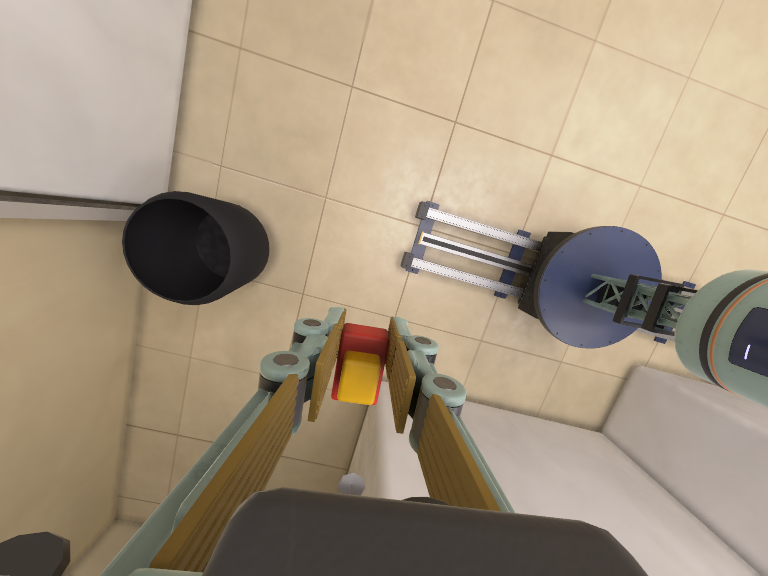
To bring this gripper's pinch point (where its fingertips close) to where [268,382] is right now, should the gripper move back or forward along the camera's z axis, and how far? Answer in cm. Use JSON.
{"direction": "back", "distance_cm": 8.4}

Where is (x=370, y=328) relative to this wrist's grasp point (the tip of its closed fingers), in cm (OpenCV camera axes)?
(0.3, -0.8, 1.8)

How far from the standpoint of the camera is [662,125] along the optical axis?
122.1 centimetres

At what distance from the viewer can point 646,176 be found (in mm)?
1264

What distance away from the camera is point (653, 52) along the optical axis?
45.61 inches

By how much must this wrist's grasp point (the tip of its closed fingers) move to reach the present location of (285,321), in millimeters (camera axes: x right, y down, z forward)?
(-456, 120, 1134)

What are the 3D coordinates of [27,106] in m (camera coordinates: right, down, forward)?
(-0.851, -0.433, 0.668)

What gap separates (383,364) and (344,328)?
0.130ft

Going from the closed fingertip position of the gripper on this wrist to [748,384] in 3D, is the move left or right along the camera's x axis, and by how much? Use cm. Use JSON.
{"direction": "right", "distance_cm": 75.9}

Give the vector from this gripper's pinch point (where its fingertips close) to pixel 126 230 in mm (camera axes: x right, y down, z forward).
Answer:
(-799, -221, 682)

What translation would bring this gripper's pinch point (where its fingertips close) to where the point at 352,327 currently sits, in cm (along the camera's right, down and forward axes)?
(-1.0, -1.0, 1.3)

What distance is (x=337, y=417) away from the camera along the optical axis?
4.779ft

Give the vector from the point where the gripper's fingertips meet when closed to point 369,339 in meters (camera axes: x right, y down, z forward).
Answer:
(0.003, -0.002, 0.002)

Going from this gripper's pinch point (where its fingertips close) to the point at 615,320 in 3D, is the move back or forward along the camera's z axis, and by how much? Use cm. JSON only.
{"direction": "forward", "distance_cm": 72.0}

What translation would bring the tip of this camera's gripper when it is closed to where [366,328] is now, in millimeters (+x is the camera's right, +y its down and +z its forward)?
(0, -8, 16)

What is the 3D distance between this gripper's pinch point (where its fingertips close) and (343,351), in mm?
17

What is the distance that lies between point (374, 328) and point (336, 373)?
4.4 cm

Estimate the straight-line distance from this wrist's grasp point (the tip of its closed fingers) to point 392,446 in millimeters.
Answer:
938

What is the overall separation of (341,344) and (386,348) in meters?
0.033

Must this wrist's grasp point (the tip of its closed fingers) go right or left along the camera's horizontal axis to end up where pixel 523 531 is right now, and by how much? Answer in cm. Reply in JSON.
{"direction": "right", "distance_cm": 2.4}
